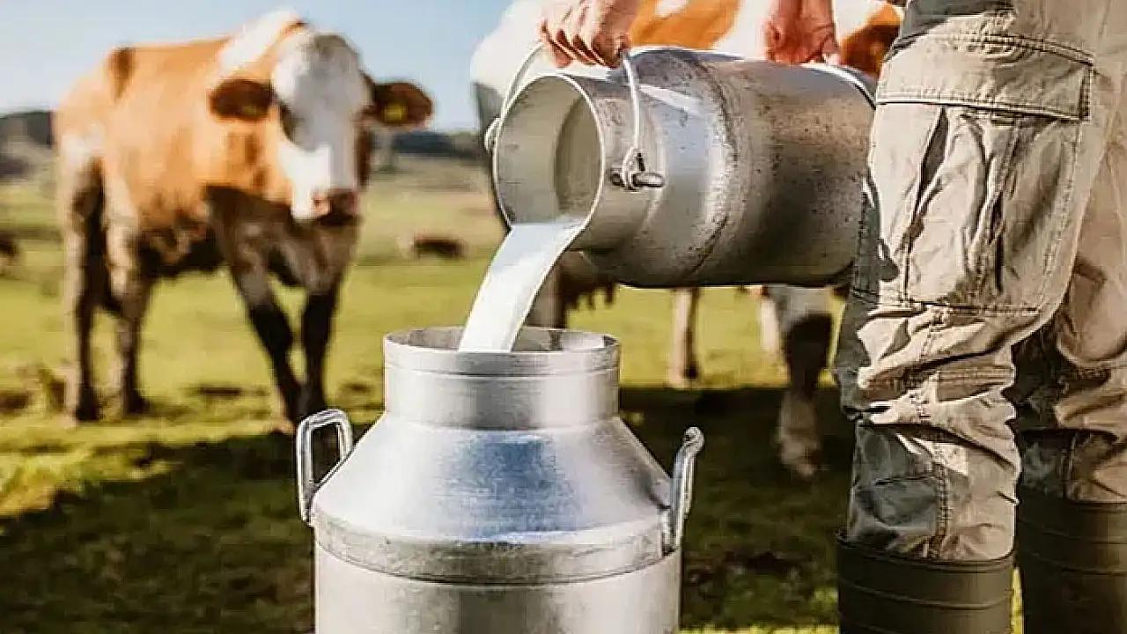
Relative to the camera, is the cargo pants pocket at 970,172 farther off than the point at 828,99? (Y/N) N
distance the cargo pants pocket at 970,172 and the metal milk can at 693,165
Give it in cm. 30.3 centimeters
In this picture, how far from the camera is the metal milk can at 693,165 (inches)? 84.5 inches
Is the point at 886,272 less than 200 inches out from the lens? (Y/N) Y
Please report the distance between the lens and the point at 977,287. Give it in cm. 198.3 centimeters
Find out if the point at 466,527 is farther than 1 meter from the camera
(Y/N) Y
